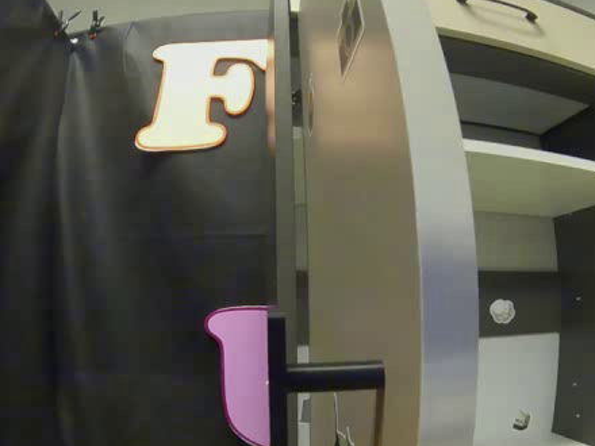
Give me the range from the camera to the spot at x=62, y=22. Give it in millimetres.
731
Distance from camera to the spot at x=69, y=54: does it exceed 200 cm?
no
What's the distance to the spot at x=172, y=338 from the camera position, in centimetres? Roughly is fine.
62
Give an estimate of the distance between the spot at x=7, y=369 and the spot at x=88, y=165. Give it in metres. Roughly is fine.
0.40
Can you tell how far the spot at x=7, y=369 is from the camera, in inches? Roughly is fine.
21
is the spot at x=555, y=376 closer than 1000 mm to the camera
yes
